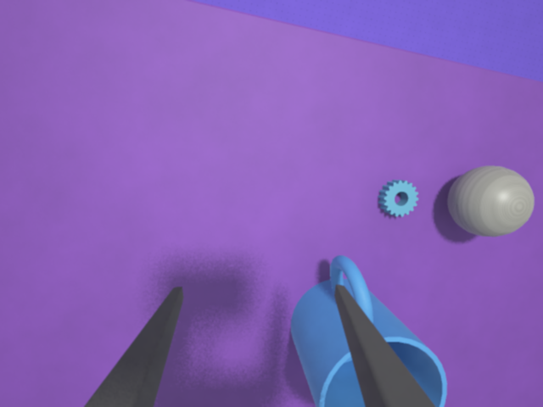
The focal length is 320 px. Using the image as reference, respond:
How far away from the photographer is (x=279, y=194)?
0.261 m

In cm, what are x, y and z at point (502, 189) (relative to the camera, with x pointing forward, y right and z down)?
(22.9, 16.6, -1.0)

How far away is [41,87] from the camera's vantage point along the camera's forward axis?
0.746 ft

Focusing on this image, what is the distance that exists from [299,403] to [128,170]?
254 millimetres

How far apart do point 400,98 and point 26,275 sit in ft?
1.074

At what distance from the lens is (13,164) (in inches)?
9.15

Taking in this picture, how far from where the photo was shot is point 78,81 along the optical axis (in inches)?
9.05

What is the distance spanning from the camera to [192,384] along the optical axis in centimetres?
27.6

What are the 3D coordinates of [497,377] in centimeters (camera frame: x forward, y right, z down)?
(31.7, 22.5, 17.4)

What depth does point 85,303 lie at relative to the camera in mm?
254

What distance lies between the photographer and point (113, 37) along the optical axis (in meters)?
0.228

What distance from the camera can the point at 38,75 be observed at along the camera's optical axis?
22.6 cm

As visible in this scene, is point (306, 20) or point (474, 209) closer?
point (474, 209)

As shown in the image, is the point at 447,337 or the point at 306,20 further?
the point at 306,20

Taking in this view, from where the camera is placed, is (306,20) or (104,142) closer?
(104,142)

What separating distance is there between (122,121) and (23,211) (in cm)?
10.0

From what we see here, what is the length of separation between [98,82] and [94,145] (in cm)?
4.5

